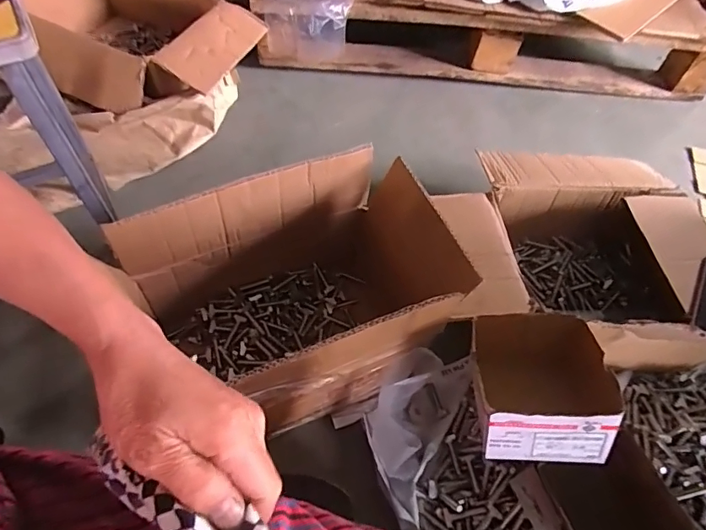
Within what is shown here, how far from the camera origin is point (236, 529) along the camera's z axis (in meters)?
0.225

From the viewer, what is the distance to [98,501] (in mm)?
302

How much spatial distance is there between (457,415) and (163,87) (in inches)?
31.66

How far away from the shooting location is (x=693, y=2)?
3.688 feet

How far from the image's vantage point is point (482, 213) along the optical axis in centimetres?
71.1

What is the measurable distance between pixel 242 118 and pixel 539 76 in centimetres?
71.3

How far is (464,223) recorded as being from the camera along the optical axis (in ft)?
2.339

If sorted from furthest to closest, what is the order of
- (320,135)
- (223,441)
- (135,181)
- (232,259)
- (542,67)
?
(542,67) → (320,135) → (135,181) → (232,259) → (223,441)

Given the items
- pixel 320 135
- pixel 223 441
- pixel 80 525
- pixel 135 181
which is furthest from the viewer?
pixel 320 135

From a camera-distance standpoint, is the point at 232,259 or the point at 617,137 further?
the point at 617,137

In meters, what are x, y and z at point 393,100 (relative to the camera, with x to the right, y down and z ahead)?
(0.094, -0.380, 1.095)

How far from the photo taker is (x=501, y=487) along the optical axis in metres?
0.612

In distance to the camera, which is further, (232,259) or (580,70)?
(580,70)

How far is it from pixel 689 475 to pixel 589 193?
424 millimetres

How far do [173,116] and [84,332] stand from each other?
0.771m

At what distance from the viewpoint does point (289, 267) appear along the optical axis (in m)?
0.763

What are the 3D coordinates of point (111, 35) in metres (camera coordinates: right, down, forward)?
(-0.600, -0.568, 1.178)

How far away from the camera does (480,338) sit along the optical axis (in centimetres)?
58.7

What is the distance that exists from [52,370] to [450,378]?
61.4 cm

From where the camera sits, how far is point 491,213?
2.331 ft

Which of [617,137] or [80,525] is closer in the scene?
[80,525]

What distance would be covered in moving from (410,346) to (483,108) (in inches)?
26.66

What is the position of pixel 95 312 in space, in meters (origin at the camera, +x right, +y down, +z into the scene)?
(-0.141, 0.026, 0.260)
